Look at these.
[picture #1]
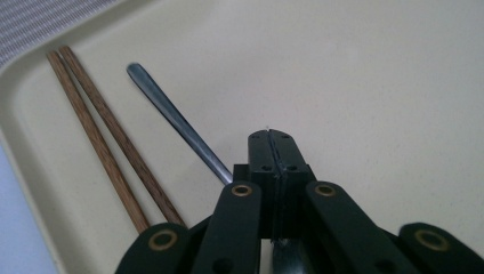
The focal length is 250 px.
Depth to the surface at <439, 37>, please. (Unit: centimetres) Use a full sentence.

Relative to the camera, the surface at <439, 37> sits at a depth of 16.4 centimetres.

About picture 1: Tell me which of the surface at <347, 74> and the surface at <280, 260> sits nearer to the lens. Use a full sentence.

Of the surface at <347, 74> and the surface at <280, 260>, the one in front from the camera's view is the surface at <280, 260>.

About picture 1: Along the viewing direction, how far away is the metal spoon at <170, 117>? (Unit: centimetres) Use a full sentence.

The metal spoon at <170, 117> lies at roughly 14.6 centimetres from the camera.

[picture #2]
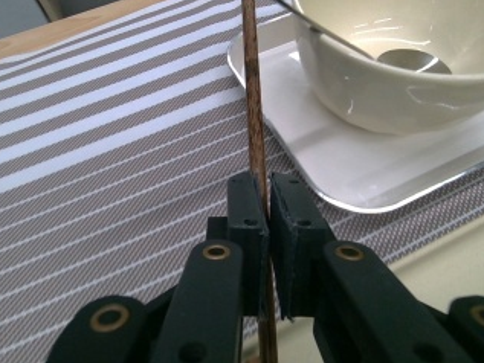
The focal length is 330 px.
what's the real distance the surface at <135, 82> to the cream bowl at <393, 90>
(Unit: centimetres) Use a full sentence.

distance from the surface at <135, 82> to the cream bowl at <393, 90> is roughly 16.7 centimetres

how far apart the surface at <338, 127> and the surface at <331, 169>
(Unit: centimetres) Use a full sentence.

The real-world distance between the surface at <338, 127> and the surface at <331, 169> is approximately 3.1 centimetres.

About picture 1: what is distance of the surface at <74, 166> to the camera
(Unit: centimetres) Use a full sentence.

The depth at the surface at <74, 166> is 13.5 centimetres.

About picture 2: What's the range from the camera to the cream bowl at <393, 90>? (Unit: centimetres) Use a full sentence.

The cream bowl at <393, 90> is at a depth of 13.9 centimetres.

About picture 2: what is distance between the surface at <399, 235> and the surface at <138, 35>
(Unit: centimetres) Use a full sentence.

A straight line from the surface at <399, 235> to the surface at <138, 35> would be 23.0 centimetres long.

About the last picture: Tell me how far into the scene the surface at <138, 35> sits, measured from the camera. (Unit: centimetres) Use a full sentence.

Measured from the camera, the surface at <138, 35> is 25.5 centimetres away.

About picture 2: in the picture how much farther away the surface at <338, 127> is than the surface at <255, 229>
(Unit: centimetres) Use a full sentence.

The range offset of the surface at <338, 127> beyond the surface at <255, 229> is 12.2 centimetres.

